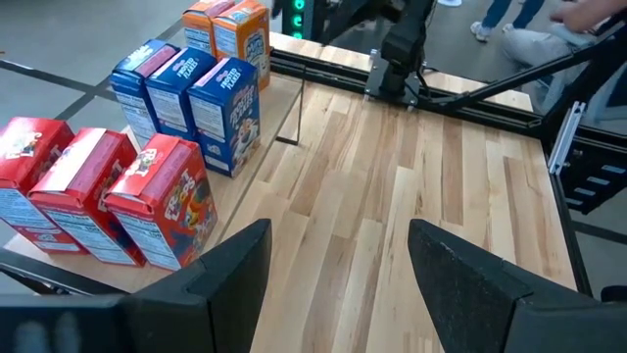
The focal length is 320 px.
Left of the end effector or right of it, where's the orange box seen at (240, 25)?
Looks like left.
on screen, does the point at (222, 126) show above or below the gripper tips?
In the frame, the point at (222, 126) is above the gripper tips.
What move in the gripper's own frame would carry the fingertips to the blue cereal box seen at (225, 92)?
Shift 10.0 centimeters to the left, 2.9 centimeters up and 22.7 centimeters forward.
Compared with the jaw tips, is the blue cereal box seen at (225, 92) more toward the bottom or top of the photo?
The blue cereal box seen at (225, 92) is closer to the top edge than the jaw tips.
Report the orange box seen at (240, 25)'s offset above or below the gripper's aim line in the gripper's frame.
10.2 centimeters up relative to the gripper axis.
